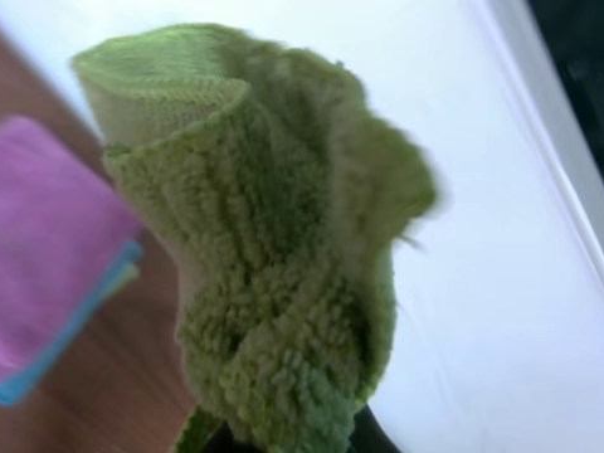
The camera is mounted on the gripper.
**Question:** What distance is the green cloth seen at <268, 252> from the camera at, in cm?
**Answer:** ~8.6 centimetres.

**Question:** Calculate the distance from the green cloth seen at <268, 252> to pixel <592, 351>. In cm, please.
**Answer:** ~47.8 centimetres.

**Question:** How much distance separates the camera from pixel <76, 405>, in cm?
**Answer:** ~34.3 centimetres.

**Question:** I need to know if pixel <430, 224> is closer than 90 centimetres to the camera. Answer yes or no.
**Answer:** Yes.

**Question:** Which of pixel <506, 215> and pixel <427, 391> is at the greater distance from the camera?
**Answer:** Pixel <427, 391>.

**Question:** What's the distance to pixel <592, 351> from the camera position, in cm?
**Answer:** ~42.6 centimetres.

**Question:** Tell me the distance from the viewpoint to pixel <578, 135>. In cm, please.
**Answer:** ~32.7 centimetres.

